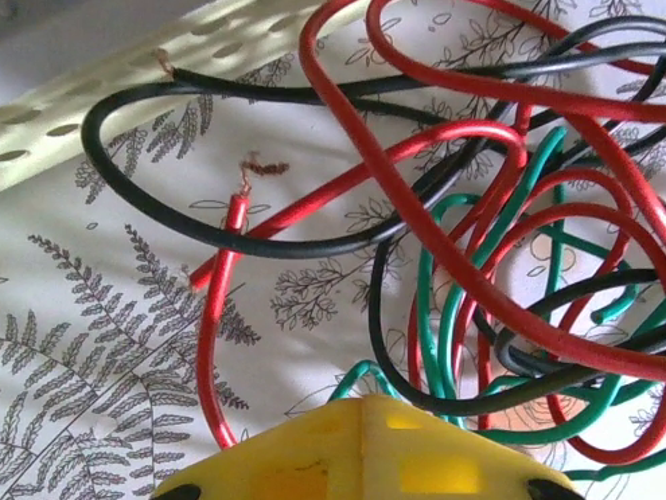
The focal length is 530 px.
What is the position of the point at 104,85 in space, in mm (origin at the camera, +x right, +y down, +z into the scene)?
(-49, -35, 112)

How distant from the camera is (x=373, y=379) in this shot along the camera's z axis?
0.147 meters

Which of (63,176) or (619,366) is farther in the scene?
(63,176)

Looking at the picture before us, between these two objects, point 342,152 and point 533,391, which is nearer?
point 533,391

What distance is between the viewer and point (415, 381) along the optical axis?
0.142 meters

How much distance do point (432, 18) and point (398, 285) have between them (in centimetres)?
7.6

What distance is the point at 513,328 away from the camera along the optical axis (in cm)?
6.6

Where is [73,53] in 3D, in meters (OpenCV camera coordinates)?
(-0.036, -0.027, 0.072)

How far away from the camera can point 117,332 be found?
5.94 inches

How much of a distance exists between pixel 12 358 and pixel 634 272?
0.163 m

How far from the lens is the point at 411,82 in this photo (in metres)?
0.124

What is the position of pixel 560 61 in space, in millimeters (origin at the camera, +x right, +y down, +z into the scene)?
(49, -41, 109)

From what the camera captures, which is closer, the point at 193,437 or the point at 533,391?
the point at 533,391

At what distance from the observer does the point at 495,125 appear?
10.4 cm

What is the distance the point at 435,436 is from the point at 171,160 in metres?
0.109

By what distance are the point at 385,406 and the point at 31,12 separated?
75mm

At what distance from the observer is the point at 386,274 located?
146 millimetres

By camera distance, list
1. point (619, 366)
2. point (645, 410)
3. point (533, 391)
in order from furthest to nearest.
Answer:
1. point (645, 410)
2. point (533, 391)
3. point (619, 366)

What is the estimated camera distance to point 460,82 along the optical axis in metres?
0.094

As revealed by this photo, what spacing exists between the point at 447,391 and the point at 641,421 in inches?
2.43

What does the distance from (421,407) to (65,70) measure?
91 mm

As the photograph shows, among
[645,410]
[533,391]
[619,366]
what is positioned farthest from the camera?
[645,410]

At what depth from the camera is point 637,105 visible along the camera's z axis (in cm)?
8.3
